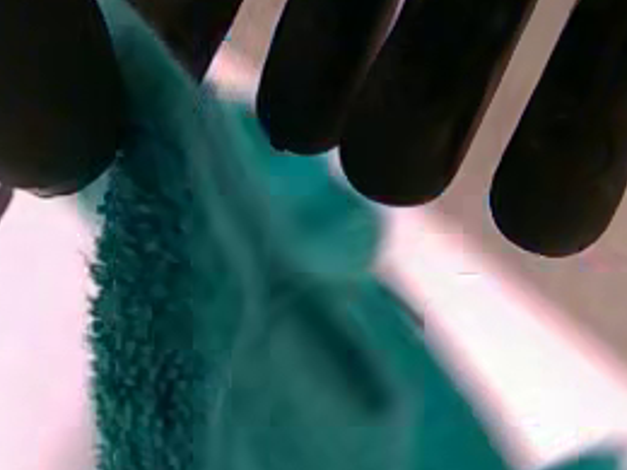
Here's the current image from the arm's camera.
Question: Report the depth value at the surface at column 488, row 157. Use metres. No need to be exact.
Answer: 0.73 m

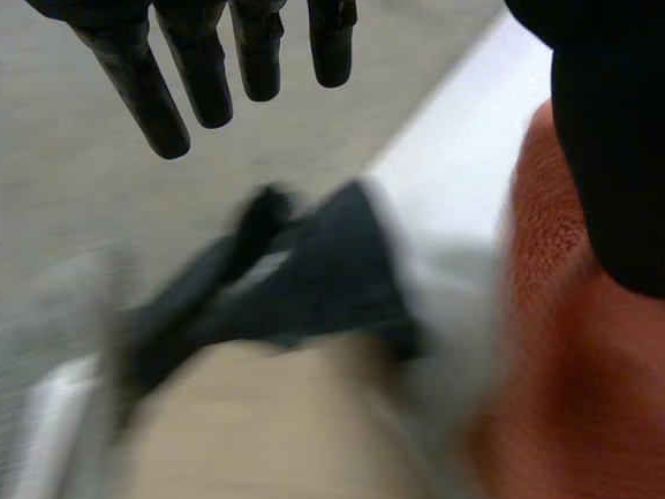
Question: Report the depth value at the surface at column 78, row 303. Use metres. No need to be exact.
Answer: 0.16 m

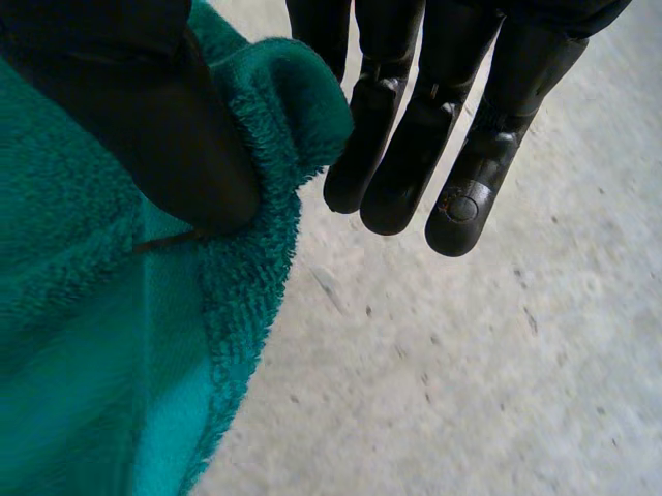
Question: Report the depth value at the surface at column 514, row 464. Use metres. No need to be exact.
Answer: 0.57 m

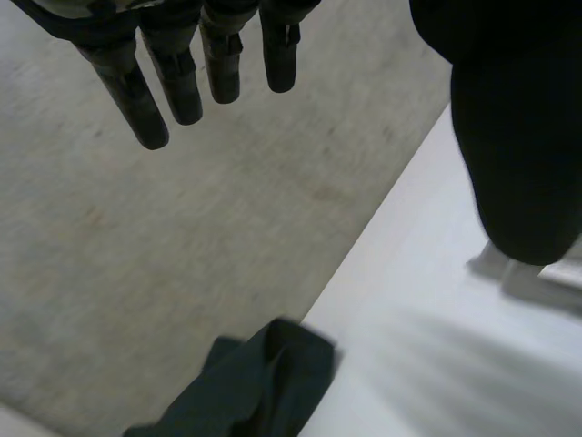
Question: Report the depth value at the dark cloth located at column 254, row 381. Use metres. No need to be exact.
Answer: 0.43 m

